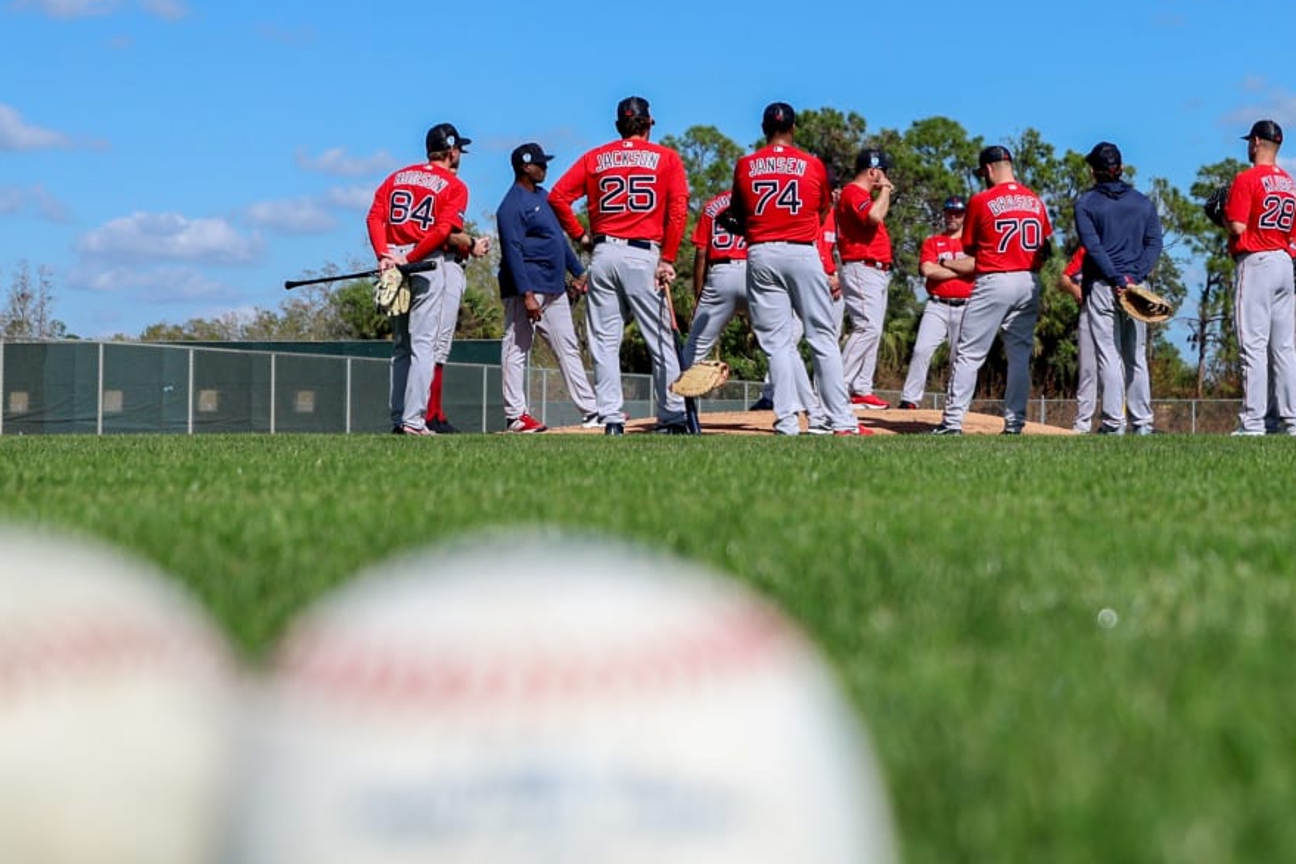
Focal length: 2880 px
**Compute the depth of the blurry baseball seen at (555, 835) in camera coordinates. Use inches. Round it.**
Roughly 13in.

